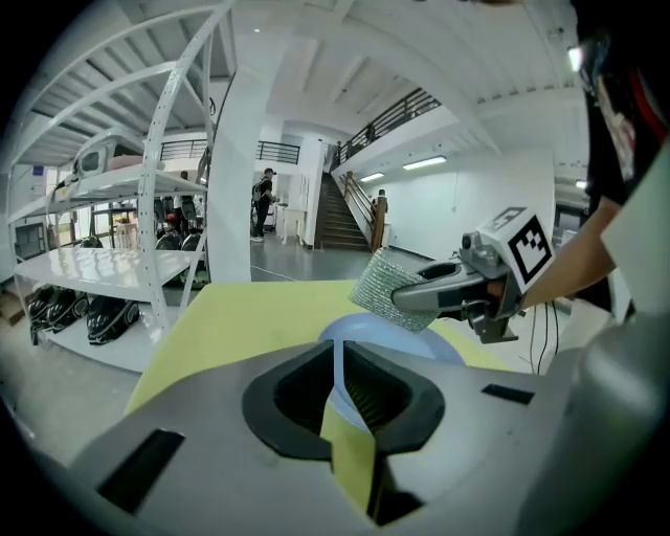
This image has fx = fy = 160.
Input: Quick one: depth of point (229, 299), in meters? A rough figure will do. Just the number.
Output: 0.35
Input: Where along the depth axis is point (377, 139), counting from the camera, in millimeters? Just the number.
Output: 3136
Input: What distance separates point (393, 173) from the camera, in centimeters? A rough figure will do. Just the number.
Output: 429
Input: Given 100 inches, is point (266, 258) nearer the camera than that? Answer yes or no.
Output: yes
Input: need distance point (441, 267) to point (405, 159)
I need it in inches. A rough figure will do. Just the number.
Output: 179
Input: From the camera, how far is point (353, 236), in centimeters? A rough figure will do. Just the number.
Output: 370
